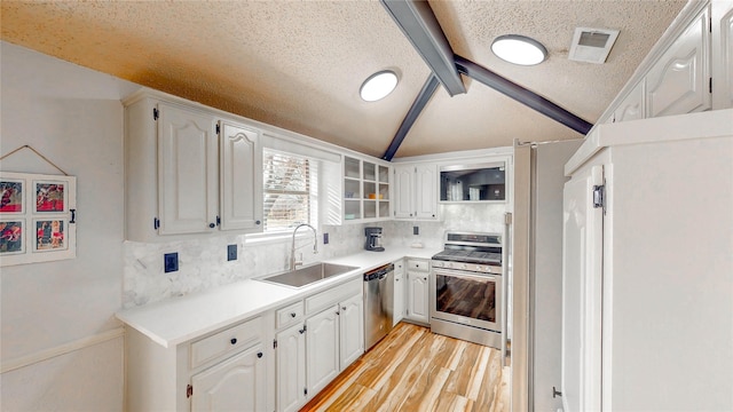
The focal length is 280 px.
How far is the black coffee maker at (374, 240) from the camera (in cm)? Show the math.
Edge pixels: (375, 226), (375, 251)
Physical span: about 32.2 cm
Span in the image = 251 - 226 = 25 px
Depth = focal length * physical span / span in the image = 280 * 32.2 / 25 = 360.6 cm
